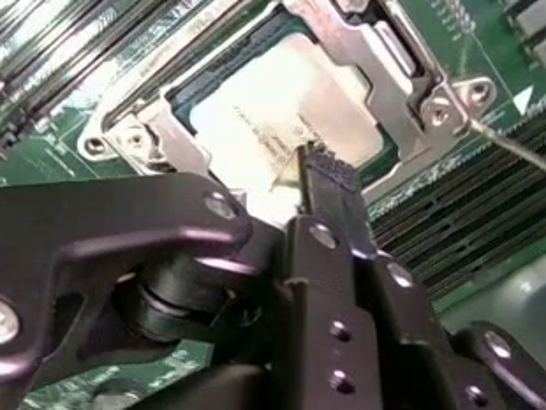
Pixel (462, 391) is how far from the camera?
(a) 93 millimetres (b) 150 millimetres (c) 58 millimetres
(a) 93 millimetres

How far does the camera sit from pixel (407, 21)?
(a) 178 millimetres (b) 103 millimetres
(a) 178 millimetres

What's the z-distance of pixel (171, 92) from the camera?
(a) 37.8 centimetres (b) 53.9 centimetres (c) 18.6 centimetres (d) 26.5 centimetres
(c) 18.6 centimetres

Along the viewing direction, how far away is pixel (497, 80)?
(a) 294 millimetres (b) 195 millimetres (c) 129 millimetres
(b) 195 millimetres

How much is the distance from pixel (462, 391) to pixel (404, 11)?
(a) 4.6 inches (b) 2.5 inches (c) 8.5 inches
(a) 4.6 inches

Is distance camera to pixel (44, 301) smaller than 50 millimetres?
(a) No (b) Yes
(a) No

